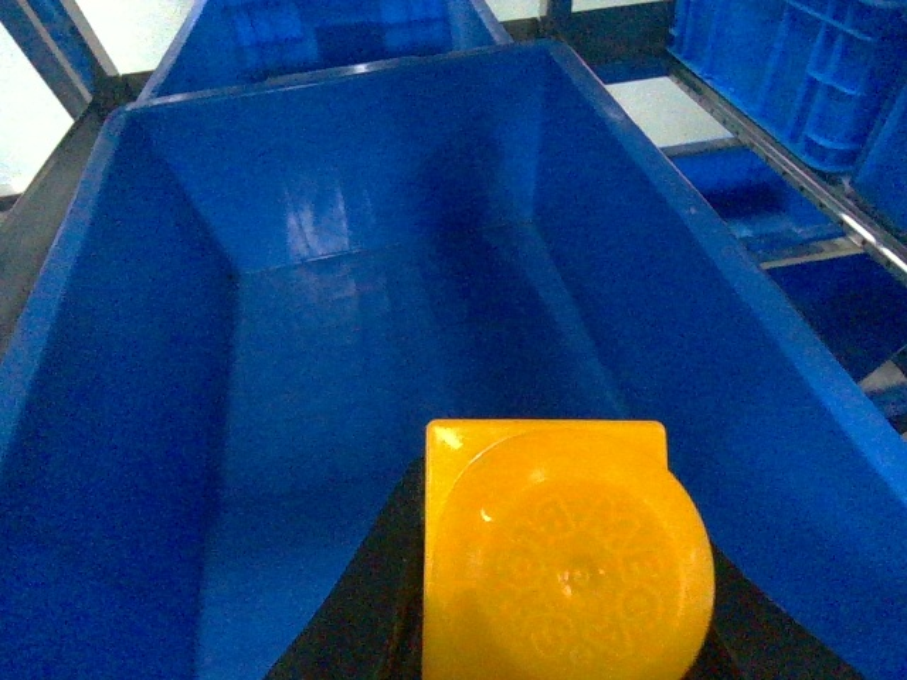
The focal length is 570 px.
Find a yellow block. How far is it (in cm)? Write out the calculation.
Pixel: (569, 553)
Opposite edges: (425, 550), (709, 550)
Span in the image = 709 - 425 = 284 px
True span ≈ 3.2 cm
Distance from the camera = focal length · true span / span in the image = 570 · 3.2 / 284 = 6.4 cm
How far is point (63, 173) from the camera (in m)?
0.69
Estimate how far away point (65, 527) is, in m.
0.26
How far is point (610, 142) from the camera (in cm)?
36.6
